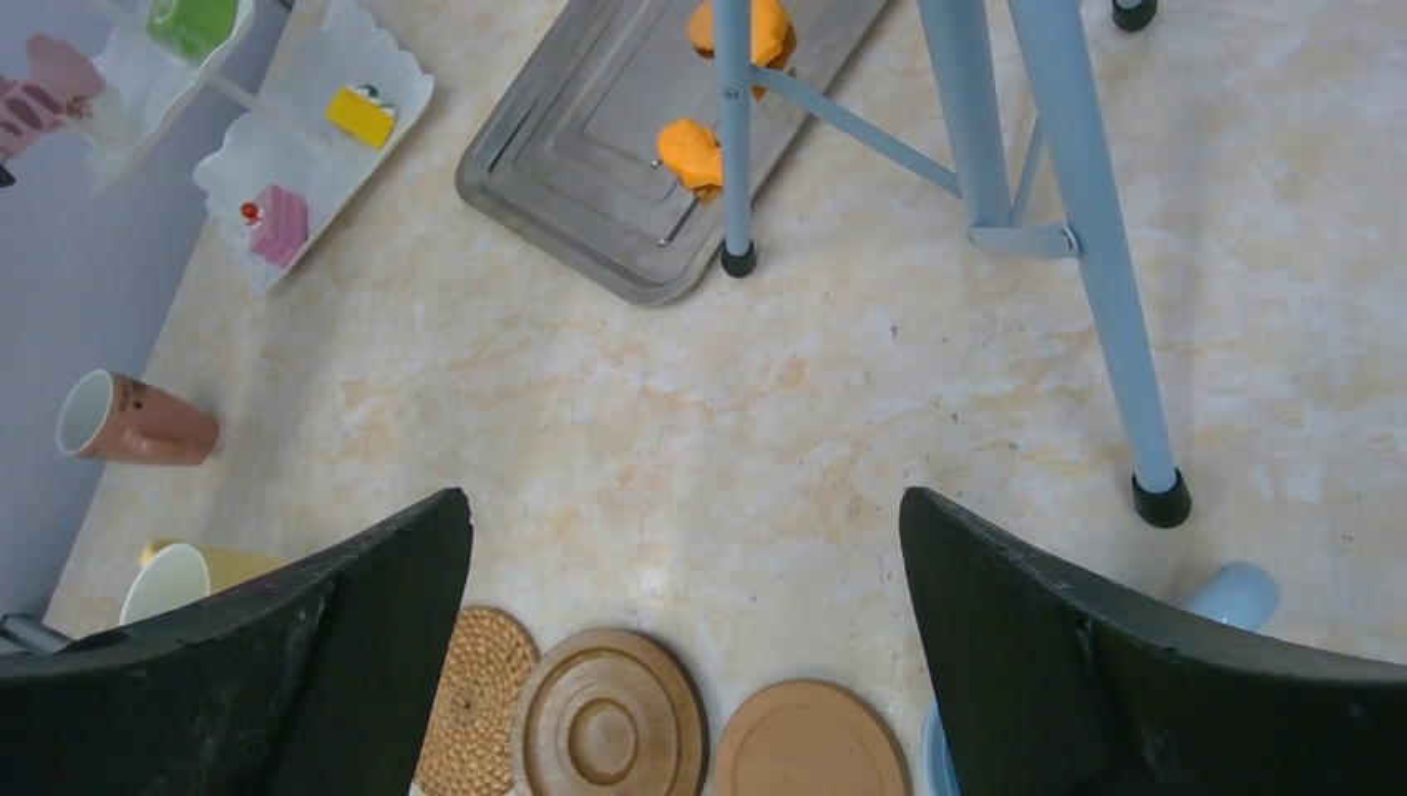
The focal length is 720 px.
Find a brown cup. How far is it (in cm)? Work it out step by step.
Pixel: (125, 422)
Edges: (134, 461), (142, 383)
Size in the image = √((142 − 134)² + (461 − 383)²) = 78 px
Real size ≈ 6.1 cm
Depth = focal length × real size / size in the image = 720 × 6.1 / 78 = 56.3 cm
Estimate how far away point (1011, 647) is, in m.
0.098
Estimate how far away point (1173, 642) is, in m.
0.072
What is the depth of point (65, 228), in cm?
68.1
